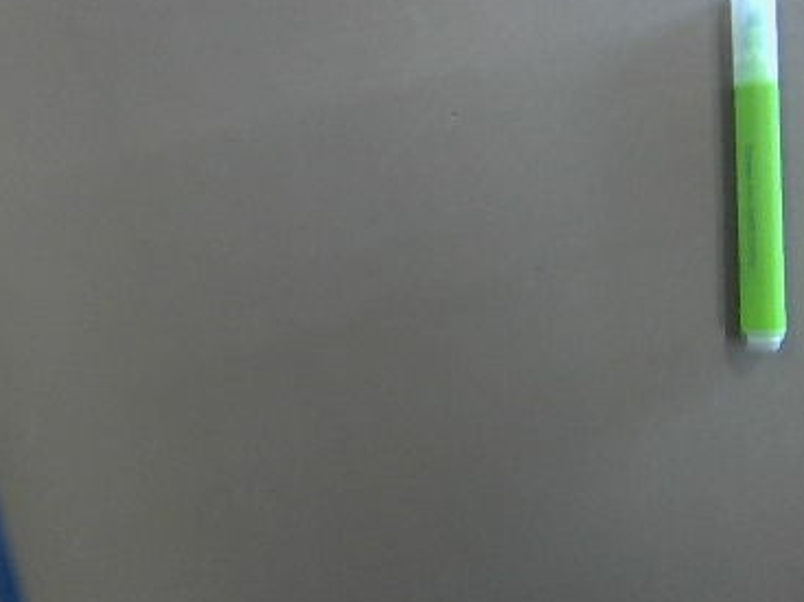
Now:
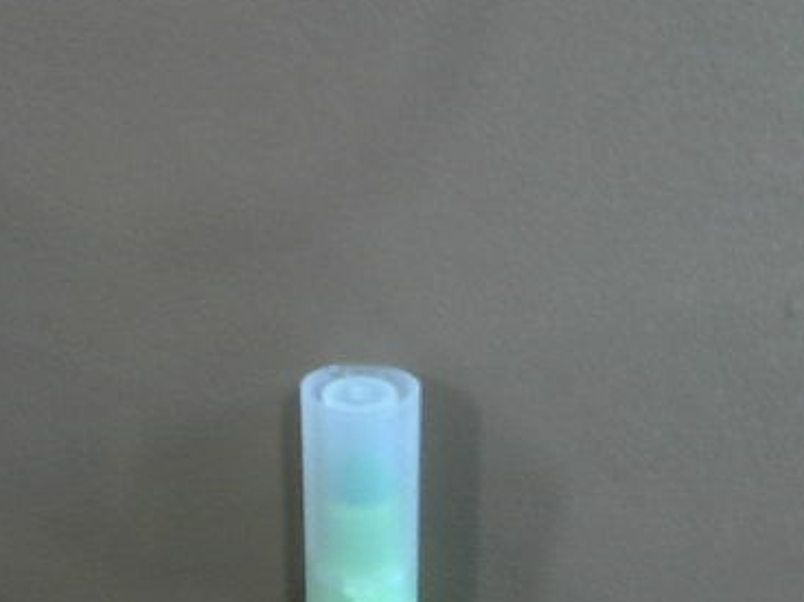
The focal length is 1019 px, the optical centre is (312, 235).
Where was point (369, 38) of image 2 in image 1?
[540, 102]
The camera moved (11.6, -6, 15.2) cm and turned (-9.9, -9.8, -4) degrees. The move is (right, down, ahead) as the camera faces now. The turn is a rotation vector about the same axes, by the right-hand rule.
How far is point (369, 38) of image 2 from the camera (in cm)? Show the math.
Match in image 1: (540, 102)
Lens distortion: small
Without the rotation = (540, 102) rotated by (9.9, 9.8, 4) degrees = (762, -72)
Disparity in x = 762 - 369 = 393 px
Pixels from centre = 762 - 312 = 450 px
Depth = (focal length * move right - pixels from centre * move ahead) / disparity = (1019 * 11.6 - 450 * 15.2) / 393 = (11820.4 - 6840) / 393 = 4980.4 / 393 = 12.7 cm
